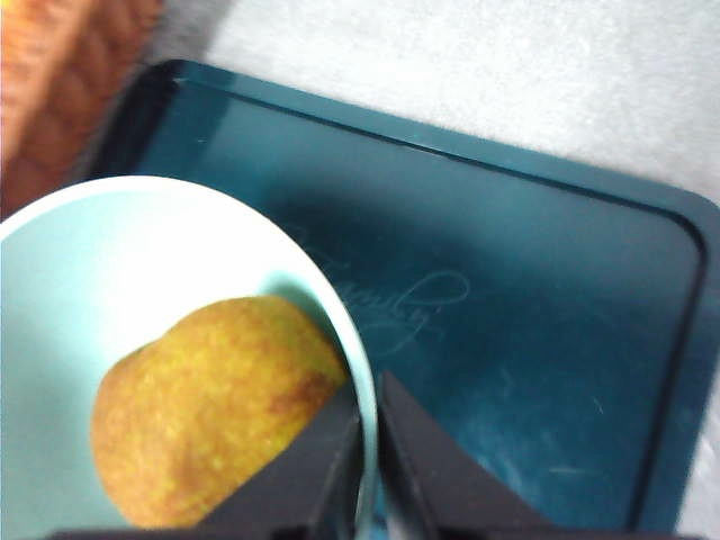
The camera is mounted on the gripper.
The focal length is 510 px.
If you measured straight from the surface at (493, 243) to the surface at (88, 461) with a ruler, what would you get? -> Straight-line distance, the surface at (493, 243) to the surface at (88, 461): 6.2in.
Quick one: depth of the surface at (550, 37)? -> From the lens, the surface at (550, 37) is about 8.6in away.
What's the distance between the surface at (550, 37) and the orange-brown fruit at (208, 411)? -> From the surface at (550, 37) to the orange-brown fruit at (208, 411) it is 7.9in.
